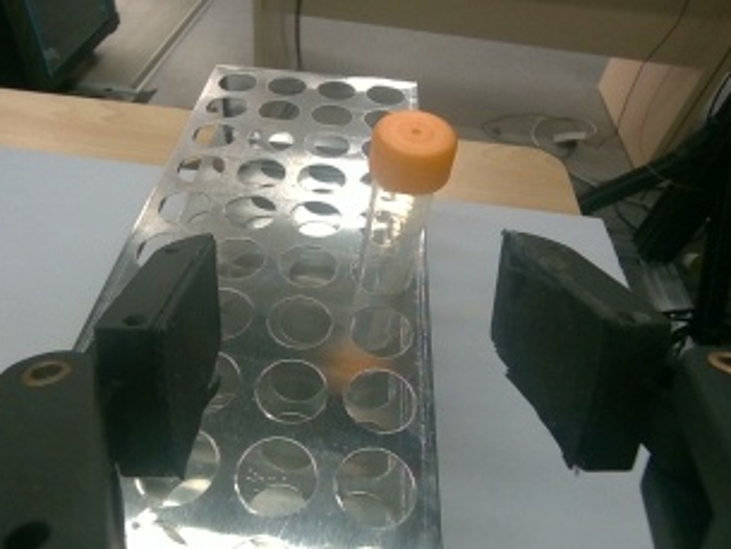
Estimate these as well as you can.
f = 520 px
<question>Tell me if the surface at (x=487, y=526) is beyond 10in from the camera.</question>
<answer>nope</answer>
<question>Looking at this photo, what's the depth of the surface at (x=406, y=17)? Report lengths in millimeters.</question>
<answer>1306</answer>
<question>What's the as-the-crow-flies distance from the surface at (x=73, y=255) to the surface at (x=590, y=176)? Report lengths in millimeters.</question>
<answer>1589</answer>
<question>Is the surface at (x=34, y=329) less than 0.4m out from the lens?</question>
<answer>yep</answer>
